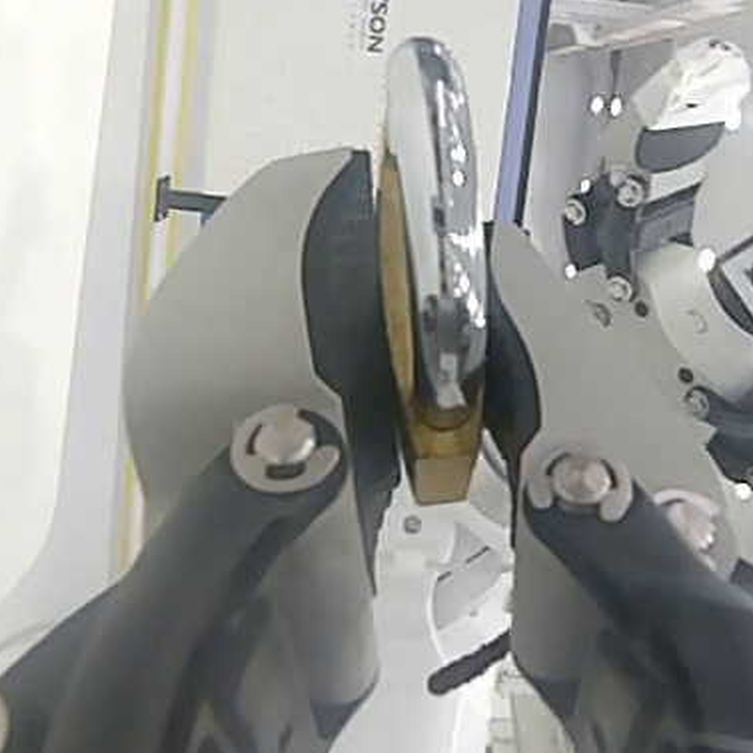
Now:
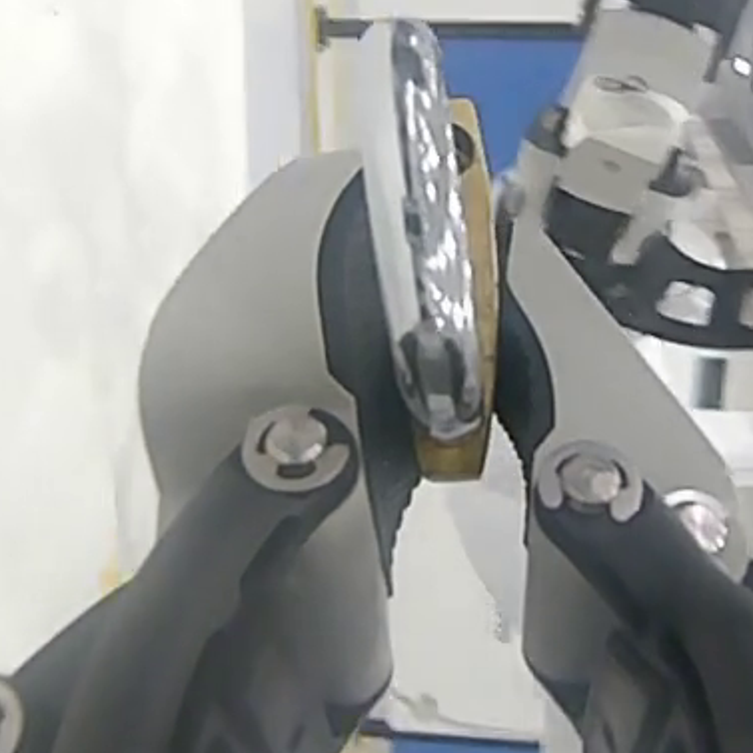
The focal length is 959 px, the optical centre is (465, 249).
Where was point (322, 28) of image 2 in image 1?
[163, 199]
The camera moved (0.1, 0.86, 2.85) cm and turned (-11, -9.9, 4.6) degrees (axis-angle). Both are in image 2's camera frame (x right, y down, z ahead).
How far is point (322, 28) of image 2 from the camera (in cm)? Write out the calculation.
Same point in image 1: (163, 199)
Lens distortion: small
Corrected for the turn = (163, 199) rotated by (11, 9.9, -4.6) degrees = (322, 33)
Shift in y = 33 - 28 = 5 px, too small to triangulate
Estimated depth ≈ 301.1 cm
